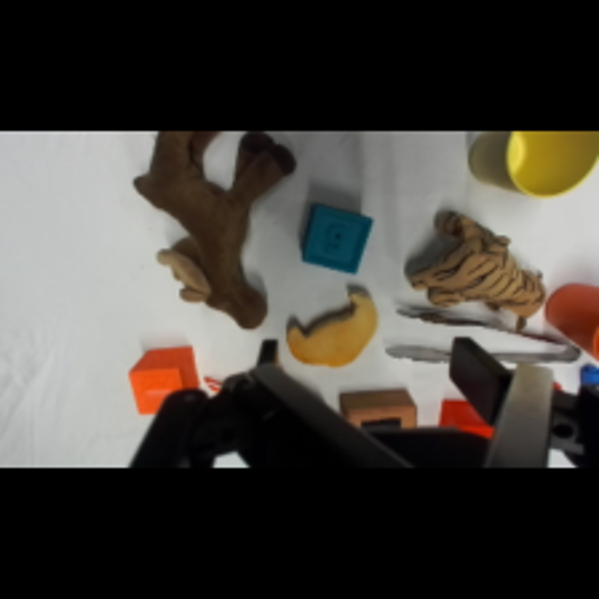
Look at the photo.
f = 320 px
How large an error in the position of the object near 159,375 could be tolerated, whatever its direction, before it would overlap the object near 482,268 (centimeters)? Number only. 26.4
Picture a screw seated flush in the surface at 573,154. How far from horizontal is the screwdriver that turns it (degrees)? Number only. 10
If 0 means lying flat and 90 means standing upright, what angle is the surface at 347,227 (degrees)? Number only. 2
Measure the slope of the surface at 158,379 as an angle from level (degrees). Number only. 2
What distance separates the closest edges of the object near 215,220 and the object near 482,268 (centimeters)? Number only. 15.0
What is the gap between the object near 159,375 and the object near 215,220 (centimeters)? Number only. 7.8
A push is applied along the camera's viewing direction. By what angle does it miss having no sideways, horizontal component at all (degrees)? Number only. 17
